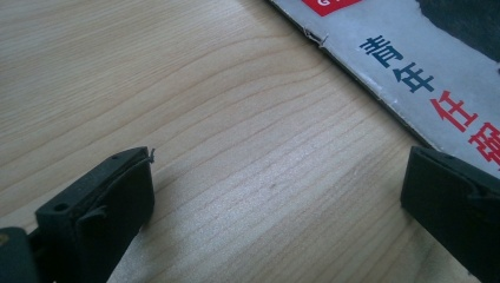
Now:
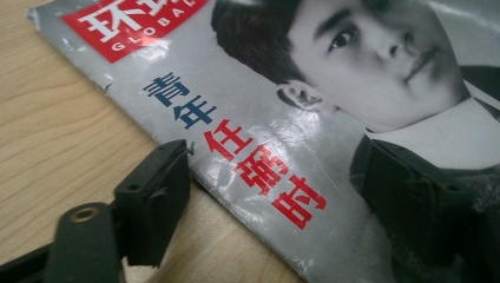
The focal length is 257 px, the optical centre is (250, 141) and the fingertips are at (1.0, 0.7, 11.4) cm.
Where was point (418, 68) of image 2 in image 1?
out of view
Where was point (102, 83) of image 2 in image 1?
[319, 33]
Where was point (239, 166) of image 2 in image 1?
[473, 139]
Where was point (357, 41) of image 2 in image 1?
out of view
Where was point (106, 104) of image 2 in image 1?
[322, 59]
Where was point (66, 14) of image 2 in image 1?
out of view
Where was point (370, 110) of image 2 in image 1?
out of view
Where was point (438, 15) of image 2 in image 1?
out of view
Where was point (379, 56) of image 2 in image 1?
out of view
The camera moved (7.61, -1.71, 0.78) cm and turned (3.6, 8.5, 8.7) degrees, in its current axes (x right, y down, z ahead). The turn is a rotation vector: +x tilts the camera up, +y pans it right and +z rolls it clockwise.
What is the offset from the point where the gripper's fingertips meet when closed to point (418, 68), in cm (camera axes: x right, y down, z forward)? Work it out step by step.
Same point in image 1: out of view, so can't triangulate
Depth ≈ 12.1 cm
Right of the camera = (x - centre x) · depth / focal length = (418 - 250) · 12.1 / 257 = 7.9 cm
Down from the camera = (y - centre y) · depth / focal length = (68 - 141) · 12.1 / 257 = -3.4 cm
Offset = (right, down, depth) - fingertips = (7.9, -3.4, 12.1) - (1.0, 0.7, 11.4) = (6.9, -4.1, 0.7) cm
If I closed now, would that point be between the fingertips? no
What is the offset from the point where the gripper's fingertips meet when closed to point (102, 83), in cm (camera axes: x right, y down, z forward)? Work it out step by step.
Same point in image 1: (319, 33)
Lens distortion: small
With the camera's turn undone = (319, 33) rotated by (-3.6, -8.5, -8.7) degrees = (263, 48)
Parallax in x = 263 - 102 = 161 px
Pixels from centre = 263 - 250 = 13 px
Depth = (focal length · move right - pixels from centre · move ahead) / parallax = (257 · 7.61 - 13 · 0.78) / 161 = (1955.77 - 10.14) / 161 = 1945.63 / 161 = 12.1 cm
Right of the camera = (x - centre x) · depth / focal length = (102 - 250) · 12.1 / 257 = -7.0 cm
Down from the camera = (y - centre y) · depth / focal length = (83 - 141) · 12.1 / 257 = -2.7 cm
Offset = (right, down, depth) - fingertips = (-7.0, -2.7, 12.1) - (1.0, 0.7, 11.4) = (-8.0, -3.4, 0.7) cm
If I closed now, would that point be between the fingertips? no
